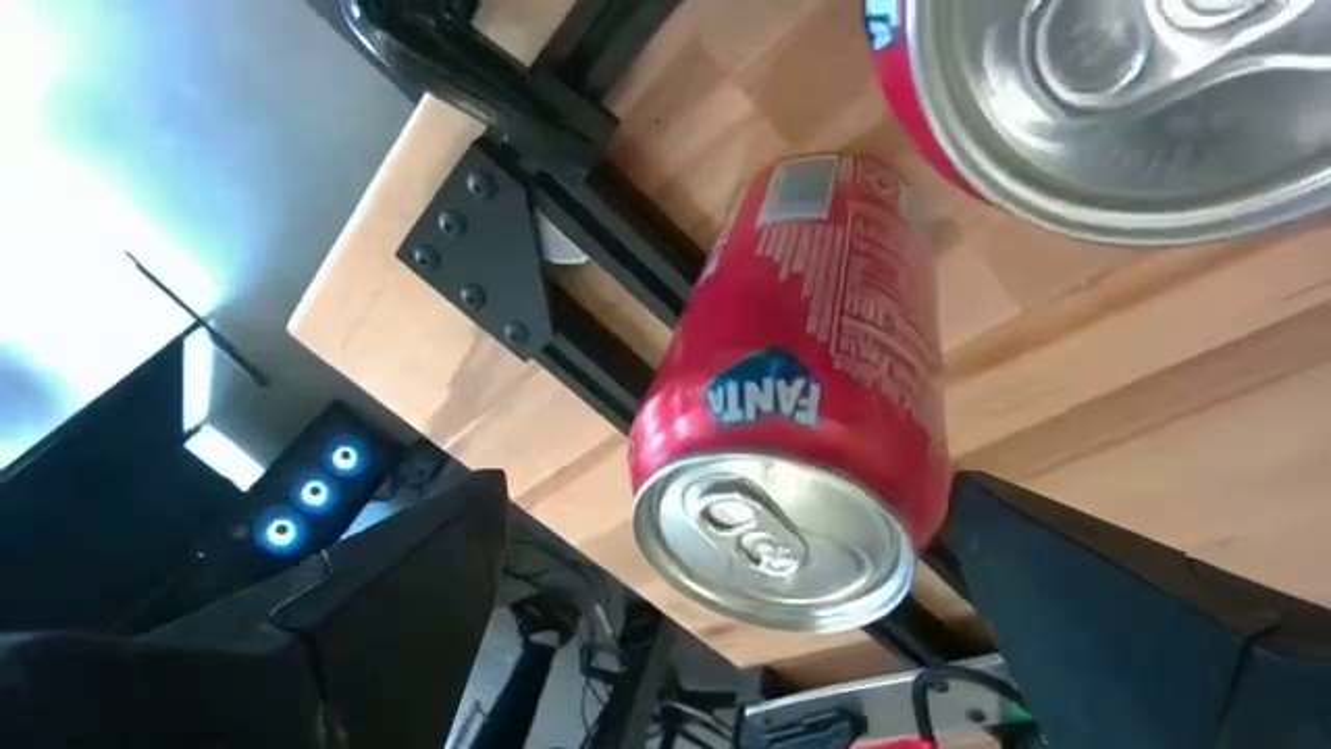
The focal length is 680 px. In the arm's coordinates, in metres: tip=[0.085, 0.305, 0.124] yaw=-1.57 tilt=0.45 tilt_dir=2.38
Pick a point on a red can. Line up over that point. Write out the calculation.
Red can: at (801, 396)
Going straight down, the gripper lands at: (742, 474)
Error right in the picture ≈ 0.007 m
Error up in the picture ≈ 0.011 m
Picture right, in the arm's axes = (cos(yaw), sin(yaw)) = (cos(-1.57), sin(-1.57)) = (0.001, -1.000)
Picture up, in the arm's axes = (-sin(yaw), cos(yaw)) = (1.000, 0.001)
Move = error right · picture right + error up · picture up = 0.007 · (0.001, -1.000) + 0.011 · (1.000, 0.001) = (0.011, -0.007) m
Target = tip + move = (0.085, 0.305) + (0.011, -0.007) = (0.096, 0.298) m
Length of the move = √(0.011² + (-0.007)²) = 0.013 m
Lined up to begin with (within 0.02 m)? 0.013 < 0.02, so yes
